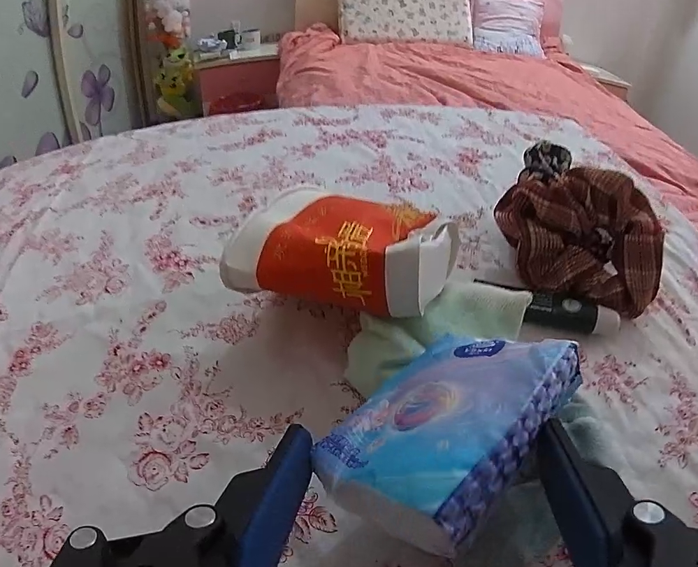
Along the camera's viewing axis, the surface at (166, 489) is 14.3 cm out.
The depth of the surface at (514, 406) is 9.9 cm.
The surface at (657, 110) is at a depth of 245.7 cm.
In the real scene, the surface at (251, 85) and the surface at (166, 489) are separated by 204.1 cm, point to point.
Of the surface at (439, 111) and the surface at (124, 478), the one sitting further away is the surface at (439, 111).
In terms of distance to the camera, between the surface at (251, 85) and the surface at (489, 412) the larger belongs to the surface at (251, 85).
